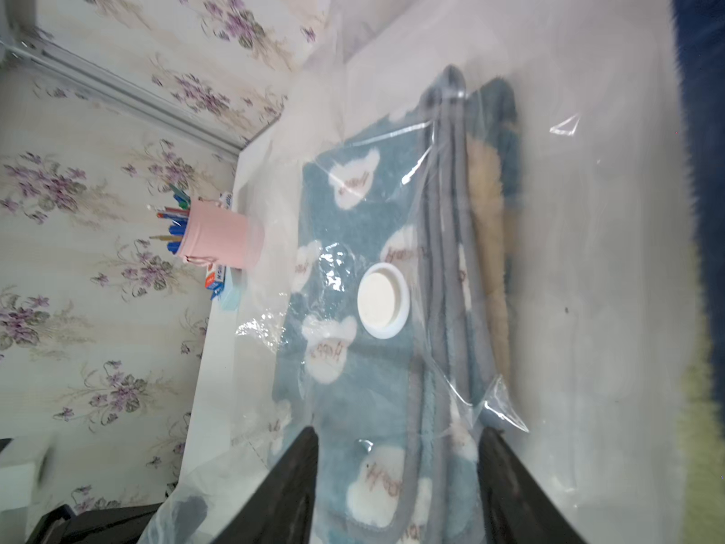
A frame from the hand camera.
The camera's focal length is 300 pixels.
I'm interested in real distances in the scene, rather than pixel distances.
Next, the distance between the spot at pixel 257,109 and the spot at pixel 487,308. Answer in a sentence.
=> The distance is about 0.657 m.
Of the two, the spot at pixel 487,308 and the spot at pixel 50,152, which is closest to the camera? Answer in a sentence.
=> The spot at pixel 487,308 is the nearer one.
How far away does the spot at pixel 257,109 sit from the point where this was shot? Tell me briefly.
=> Looks like 0.664 m.
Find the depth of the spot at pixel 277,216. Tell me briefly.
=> Roughly 0.519 m from the viewpoint.
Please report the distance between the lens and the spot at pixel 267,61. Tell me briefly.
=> 0.541 m or so.
